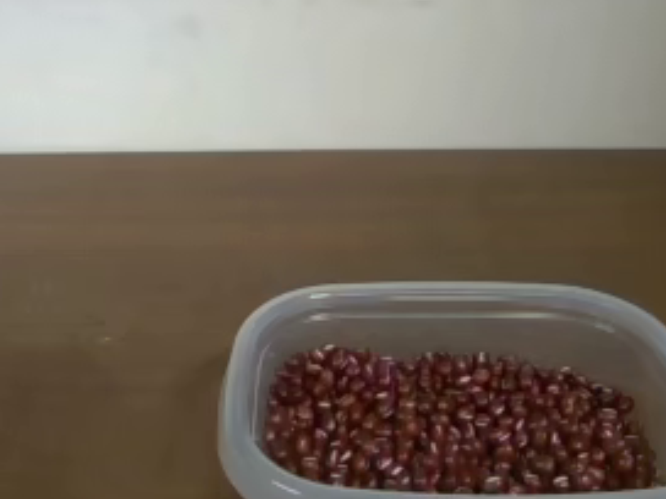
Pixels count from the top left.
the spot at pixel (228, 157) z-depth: 619 mm
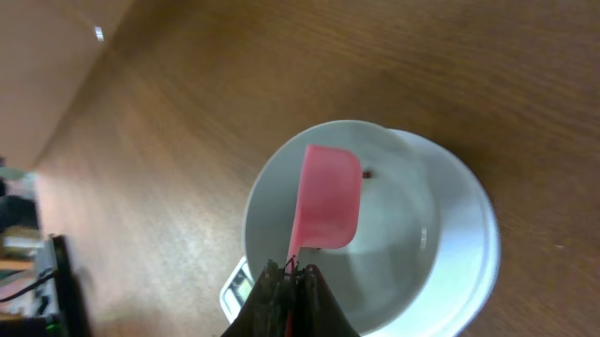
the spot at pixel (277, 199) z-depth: 219 mm
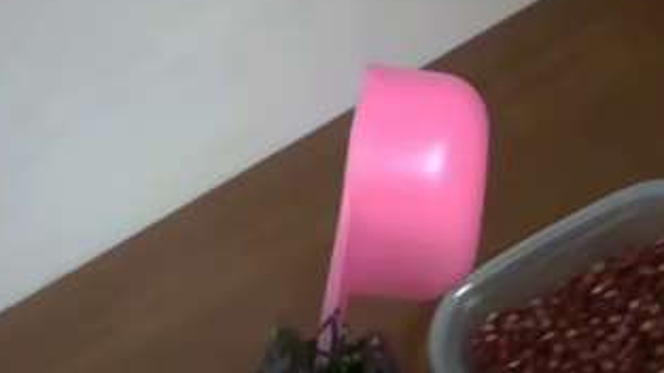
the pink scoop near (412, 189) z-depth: 107 mm
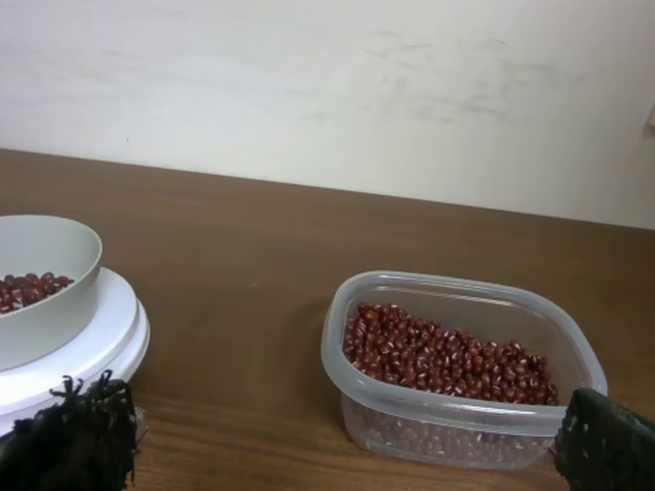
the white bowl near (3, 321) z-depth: 236 mm
